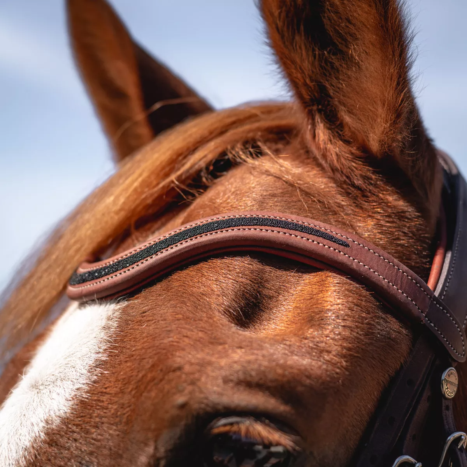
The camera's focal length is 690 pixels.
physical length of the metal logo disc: 0.016 meters
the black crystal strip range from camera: 0.345 meters
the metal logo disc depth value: 0.347 meters
